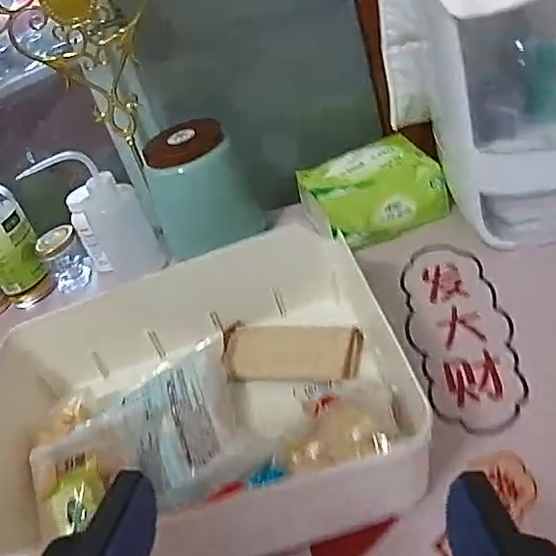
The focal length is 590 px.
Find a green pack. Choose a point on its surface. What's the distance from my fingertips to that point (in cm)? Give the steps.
Where the fingertips would meet: at (305, 489), depth ≈ 12.9 cm
Green pack: at (386, 188), depth ≈ 55.1 cm
Ahead = object depth - fingertip depth = 55.1 - 12.9 = 42.2 cm
Right of the fingertips ≈ 8.1 cm
Down from the fingertips ≈ -17.0 cm
Total distance = √(ahead² + right² + down²) = √(42.2² + 8.1² + (-17.0)²) = 46.2 cm
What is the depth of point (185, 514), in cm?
30.6
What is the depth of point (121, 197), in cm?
58.8
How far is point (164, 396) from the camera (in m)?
0.444
